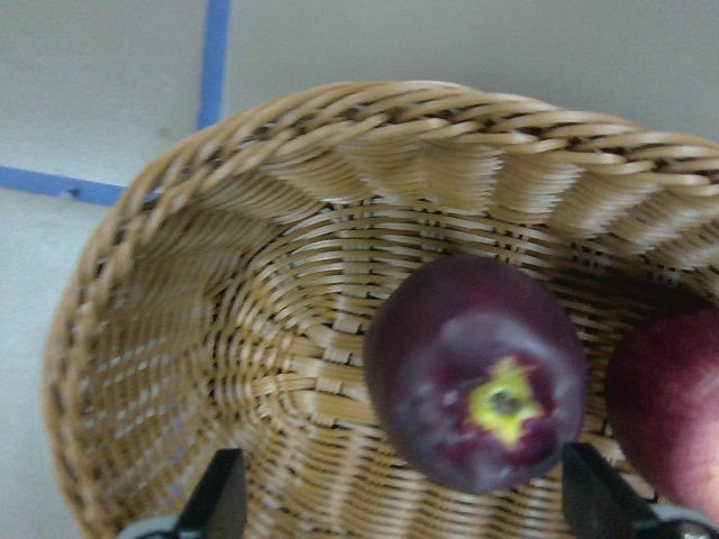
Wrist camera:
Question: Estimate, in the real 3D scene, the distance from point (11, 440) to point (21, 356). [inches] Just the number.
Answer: 1.9

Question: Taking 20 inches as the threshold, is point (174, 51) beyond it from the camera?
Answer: no

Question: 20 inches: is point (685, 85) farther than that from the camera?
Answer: no

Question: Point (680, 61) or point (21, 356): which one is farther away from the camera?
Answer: point (21, 356)

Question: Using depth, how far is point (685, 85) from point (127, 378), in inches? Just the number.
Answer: 10.0

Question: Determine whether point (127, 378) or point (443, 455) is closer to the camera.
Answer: point (443, 455)

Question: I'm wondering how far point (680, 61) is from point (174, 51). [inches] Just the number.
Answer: 8.4

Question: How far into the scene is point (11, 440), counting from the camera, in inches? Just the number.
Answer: 10.4

